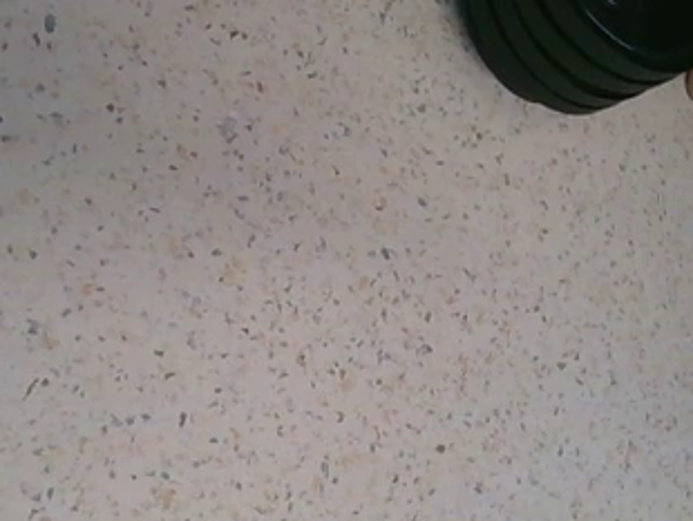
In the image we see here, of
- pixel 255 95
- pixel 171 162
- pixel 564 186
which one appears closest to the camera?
pixel 171 162

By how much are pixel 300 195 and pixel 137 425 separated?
0.313ft

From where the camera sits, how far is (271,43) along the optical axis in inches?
11.71

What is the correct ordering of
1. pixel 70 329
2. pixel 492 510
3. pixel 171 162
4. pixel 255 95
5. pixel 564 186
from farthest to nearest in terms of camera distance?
pixel 564 186, pixel 492 510, pixel 255 95, pixel 171 162, pixel 70 329

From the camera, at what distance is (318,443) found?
29.1 cm

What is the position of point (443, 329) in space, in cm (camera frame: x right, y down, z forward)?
(3.5, 2.6, 32.7)

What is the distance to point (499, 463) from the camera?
0.336m

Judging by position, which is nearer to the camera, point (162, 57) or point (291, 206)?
point (162, 57)

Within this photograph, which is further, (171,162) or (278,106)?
(278,106)

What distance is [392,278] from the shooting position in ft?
1.038

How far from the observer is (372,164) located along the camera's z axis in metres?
0.316

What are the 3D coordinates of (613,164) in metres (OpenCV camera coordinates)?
(0.114, -0.041, 0.392)

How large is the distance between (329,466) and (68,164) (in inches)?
5.14

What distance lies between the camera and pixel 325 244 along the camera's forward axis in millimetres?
301

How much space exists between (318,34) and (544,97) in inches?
3.59

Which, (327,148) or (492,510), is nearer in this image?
(327,148)

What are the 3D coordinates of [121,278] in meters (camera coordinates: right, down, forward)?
(-0.068, 0.005, 0.257)

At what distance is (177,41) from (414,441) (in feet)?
0.525

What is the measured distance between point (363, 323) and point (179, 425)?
7.7 cm

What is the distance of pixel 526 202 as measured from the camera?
35.9cm

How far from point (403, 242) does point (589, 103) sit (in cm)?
8.9

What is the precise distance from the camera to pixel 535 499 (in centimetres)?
34.5

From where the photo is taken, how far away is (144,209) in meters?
0.264
